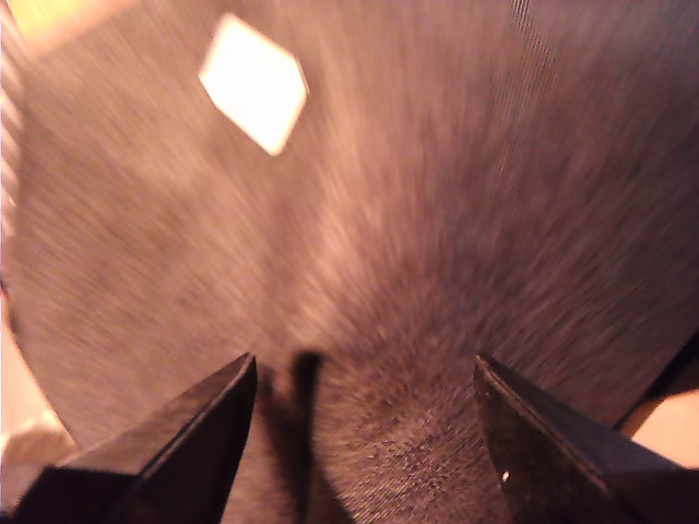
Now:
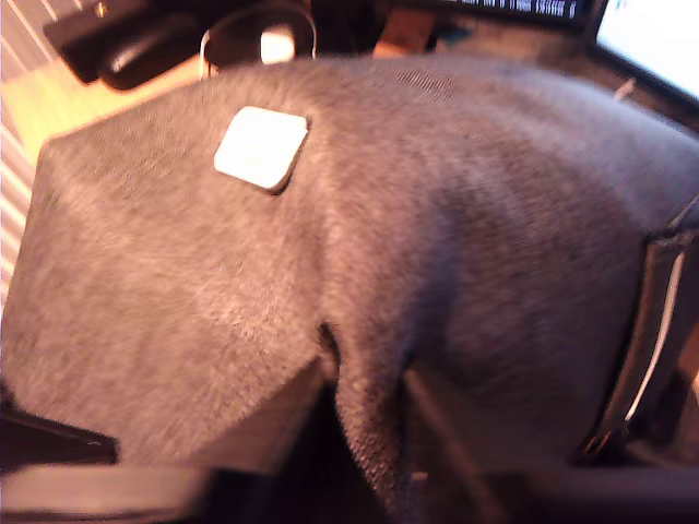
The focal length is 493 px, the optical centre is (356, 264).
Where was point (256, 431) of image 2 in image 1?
on the gripper
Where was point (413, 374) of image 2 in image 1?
on the gripper
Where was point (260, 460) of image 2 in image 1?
on the gripper
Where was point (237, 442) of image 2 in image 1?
on the gripper
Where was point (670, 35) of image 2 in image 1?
out of view
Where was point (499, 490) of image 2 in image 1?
on the gripper
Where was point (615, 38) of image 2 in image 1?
out of view
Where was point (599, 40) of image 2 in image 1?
out of view
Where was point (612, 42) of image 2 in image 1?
out of view
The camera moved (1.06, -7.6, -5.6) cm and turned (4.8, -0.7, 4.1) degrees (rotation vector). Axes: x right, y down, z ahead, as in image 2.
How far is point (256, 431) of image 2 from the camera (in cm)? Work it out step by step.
Same point in image 1: it moves with the camera, so can't triangulate
Depth ≈ 8.9 cm
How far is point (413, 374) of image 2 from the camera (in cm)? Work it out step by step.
Same point in image 1: it moves with the camera, so can't triangulate
Depth ≈ 11.6 cm
